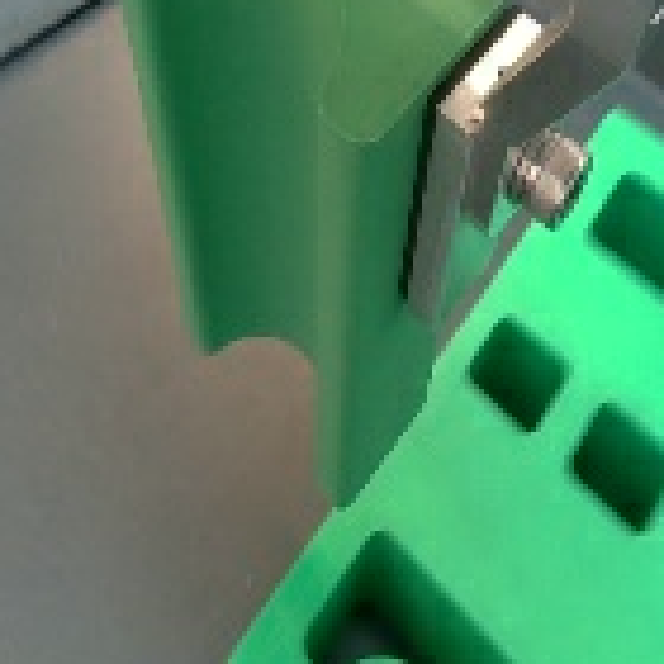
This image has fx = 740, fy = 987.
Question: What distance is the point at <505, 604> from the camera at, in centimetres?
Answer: 22.3 cm

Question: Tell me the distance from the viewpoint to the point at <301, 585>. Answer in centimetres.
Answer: 22.1 cm

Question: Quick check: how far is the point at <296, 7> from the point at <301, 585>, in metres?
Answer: 0.140 m

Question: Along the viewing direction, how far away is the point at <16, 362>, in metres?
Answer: 0.304 m

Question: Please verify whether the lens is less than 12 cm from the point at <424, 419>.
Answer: No

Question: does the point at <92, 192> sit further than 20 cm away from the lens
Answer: Yes

